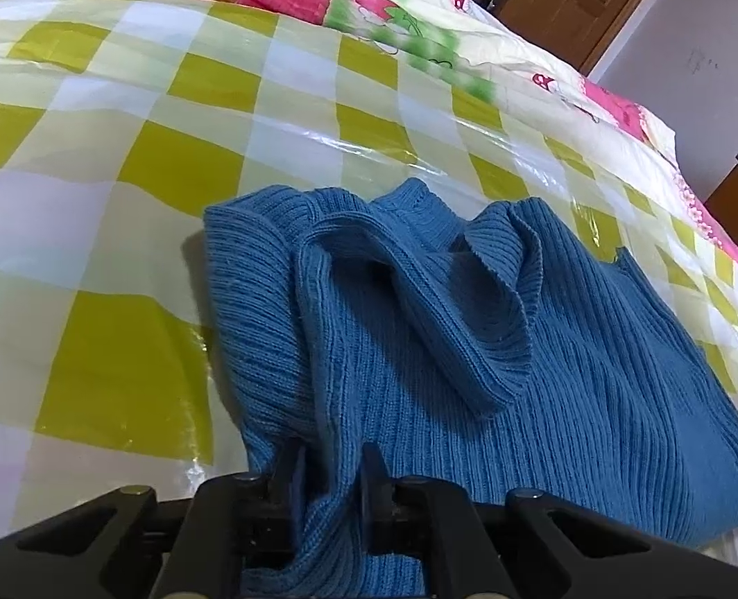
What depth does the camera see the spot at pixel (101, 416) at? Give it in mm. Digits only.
136
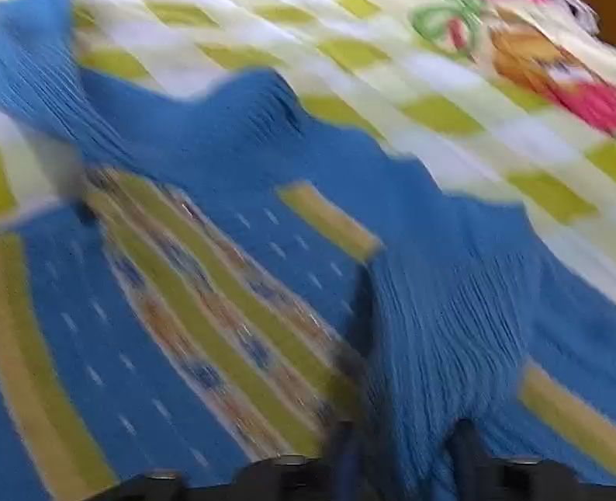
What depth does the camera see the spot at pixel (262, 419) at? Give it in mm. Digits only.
183
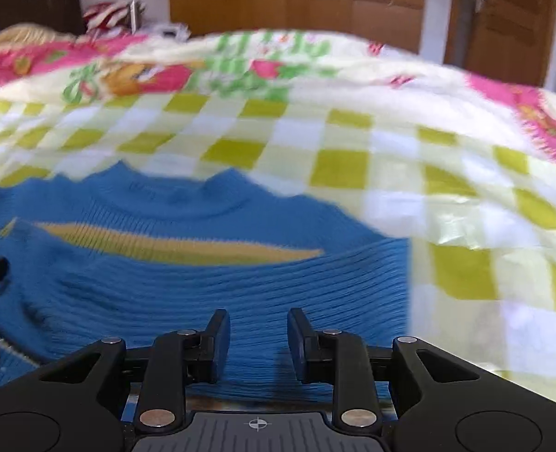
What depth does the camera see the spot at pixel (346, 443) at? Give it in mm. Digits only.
50
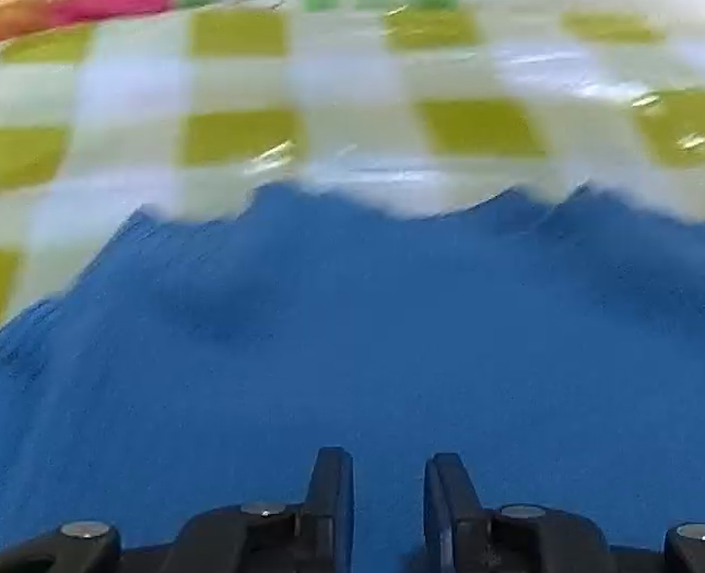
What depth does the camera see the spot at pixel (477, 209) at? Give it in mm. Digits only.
312
